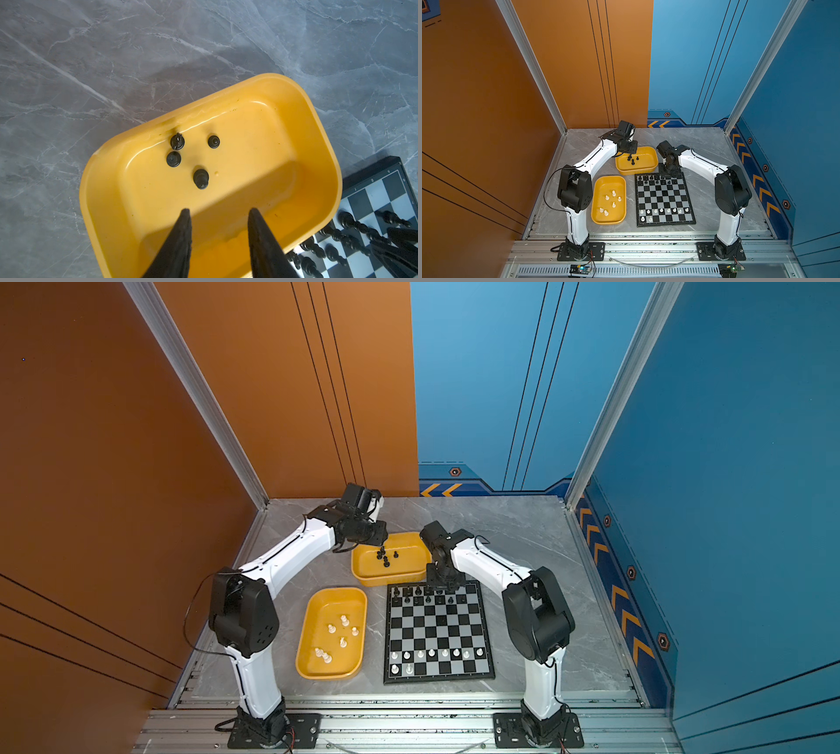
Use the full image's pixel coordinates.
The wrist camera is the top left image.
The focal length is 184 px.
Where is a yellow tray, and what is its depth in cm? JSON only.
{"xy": [276, 130], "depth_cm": 26.2}
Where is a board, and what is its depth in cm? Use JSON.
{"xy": [376, 195], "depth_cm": 25.9}
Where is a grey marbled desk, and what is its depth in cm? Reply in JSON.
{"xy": [163, 26], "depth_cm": 25.9}
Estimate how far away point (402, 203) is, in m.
0.265
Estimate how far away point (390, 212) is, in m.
0.257
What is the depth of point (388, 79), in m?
0.312
